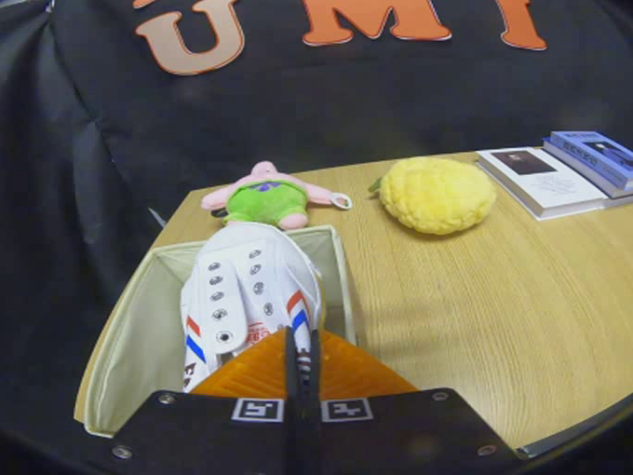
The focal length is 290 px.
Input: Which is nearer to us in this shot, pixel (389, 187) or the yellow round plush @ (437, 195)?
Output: The yellow round plush @ (437, 195).
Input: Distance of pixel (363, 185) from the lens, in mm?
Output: Roughly 575 mm.
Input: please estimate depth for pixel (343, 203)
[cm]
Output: Roughly 53.0 cm.
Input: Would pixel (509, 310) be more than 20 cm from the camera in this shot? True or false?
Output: True.
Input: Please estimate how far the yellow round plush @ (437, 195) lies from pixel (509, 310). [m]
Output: Roughly 0.194 m.
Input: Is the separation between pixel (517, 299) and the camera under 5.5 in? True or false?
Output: False.
